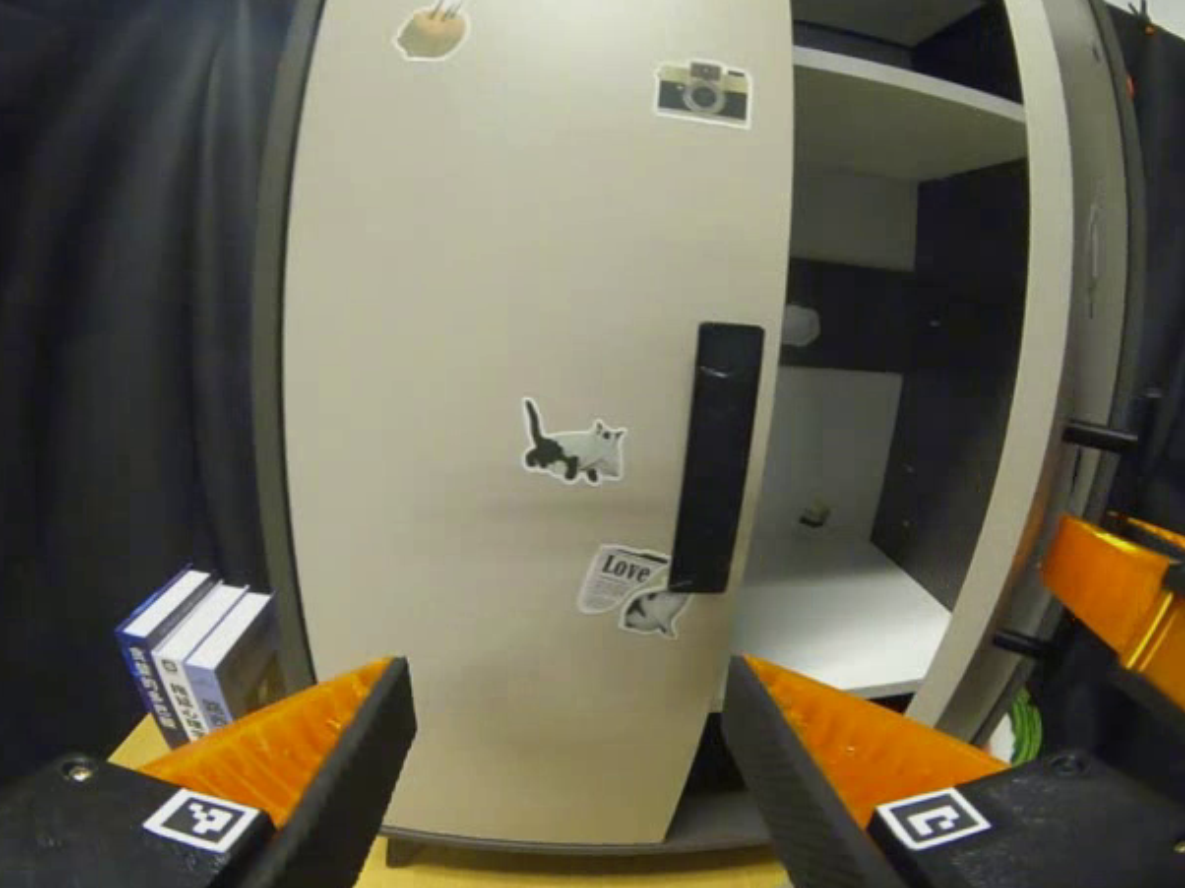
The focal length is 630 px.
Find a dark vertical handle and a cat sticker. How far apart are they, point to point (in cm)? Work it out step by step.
Dark vertical handle: at (733, 339), depth ≈ 26.6 cm
Cat sticker: at (575, 457), depth ≈ 31.5 cm
Gap in the image plane ≈ 9.3 cm
Depth gap = 31.5 - 26.6 = 4.9 cm
Total distance = √(gap in the image plane² + depth gap²) = √(9.3² + 4.9²) = 10.5 cm
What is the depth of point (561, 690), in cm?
35.2
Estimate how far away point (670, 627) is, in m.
0.339
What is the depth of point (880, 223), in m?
0.583
